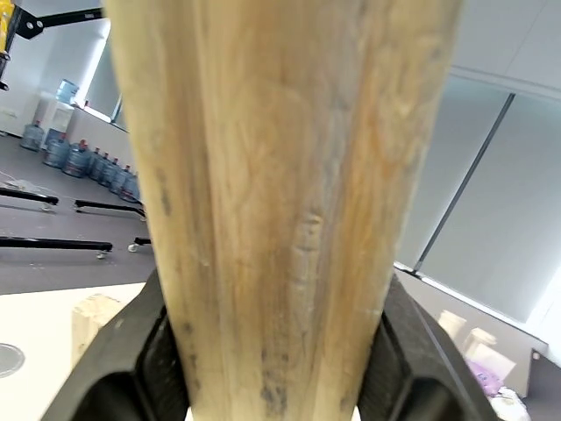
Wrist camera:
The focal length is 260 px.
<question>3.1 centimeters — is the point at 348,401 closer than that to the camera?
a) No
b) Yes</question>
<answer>a</answer>
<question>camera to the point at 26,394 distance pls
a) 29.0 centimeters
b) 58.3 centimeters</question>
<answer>a</answer>
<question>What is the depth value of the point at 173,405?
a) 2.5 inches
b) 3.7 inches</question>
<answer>a</answer>
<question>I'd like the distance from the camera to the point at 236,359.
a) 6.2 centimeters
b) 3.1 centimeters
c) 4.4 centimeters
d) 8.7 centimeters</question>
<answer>a</answer>
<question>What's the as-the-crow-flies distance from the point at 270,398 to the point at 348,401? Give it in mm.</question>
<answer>20 millimeters</answer>
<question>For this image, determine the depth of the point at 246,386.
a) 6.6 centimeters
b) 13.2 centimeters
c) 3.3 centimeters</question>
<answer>a</answer>
